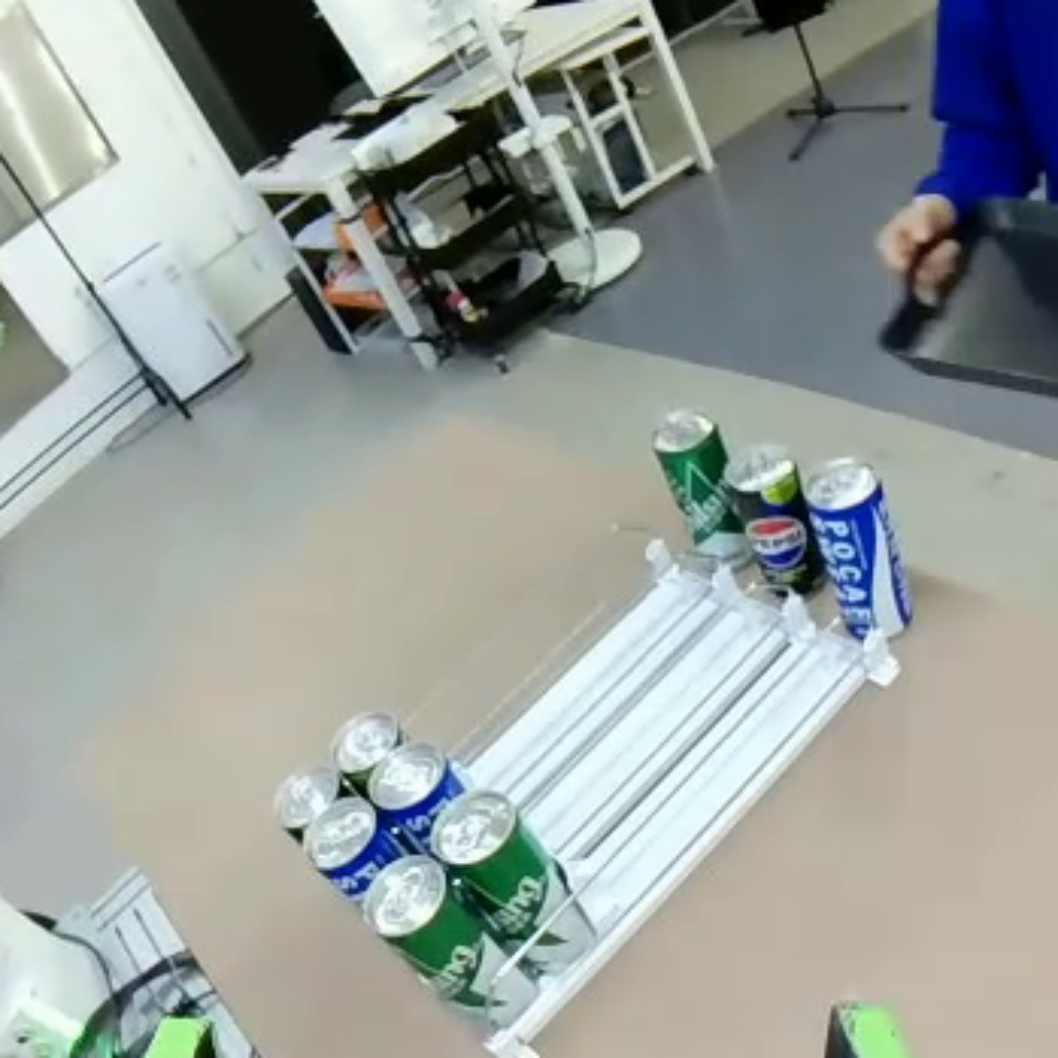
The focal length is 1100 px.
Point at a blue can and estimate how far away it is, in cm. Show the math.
Position in the image: (350, 844)
Endpoints: (325, 872), (374, 818)
Apparent size = √((374 - 325)² + (872 - 818)²) = 73 px
Physical size ≈ 4.4 cm
Distance from the camera = focal length × physical size / apparent size = 1100 × 4.4 / 73 = 66.3 cm
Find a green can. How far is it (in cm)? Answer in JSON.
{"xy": [692, 456], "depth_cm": 80.8}
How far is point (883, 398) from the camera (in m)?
2.41
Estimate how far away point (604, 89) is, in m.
3.72
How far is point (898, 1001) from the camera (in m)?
0.59
